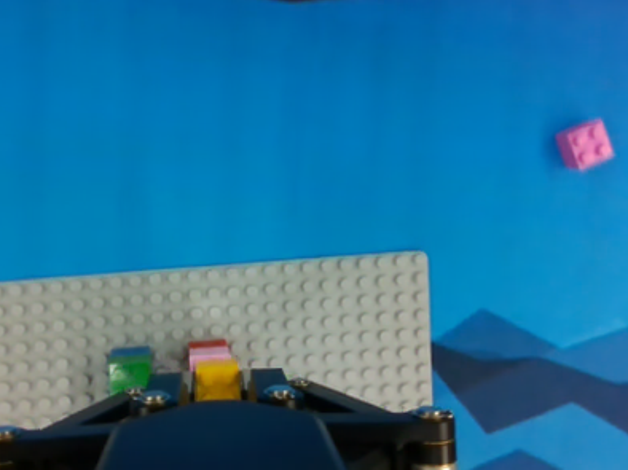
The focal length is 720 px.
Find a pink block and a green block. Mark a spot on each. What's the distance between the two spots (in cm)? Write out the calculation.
Pink block: pixel (585, 144), depth ≈ 30.1 cm
Green block: pixel (128, 367), depth ≈ 28.1 cm
Gap across the image ≈ 20.8 cm
Depth gap = 30.1 - 28.1 = 2.0 cm
Distance = √(gap across the image² + depth gap²) = √(20.8² + 2.0²) = 20.9 cm
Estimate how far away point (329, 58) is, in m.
0.30
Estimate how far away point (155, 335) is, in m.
0.30
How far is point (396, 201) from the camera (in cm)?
30.5
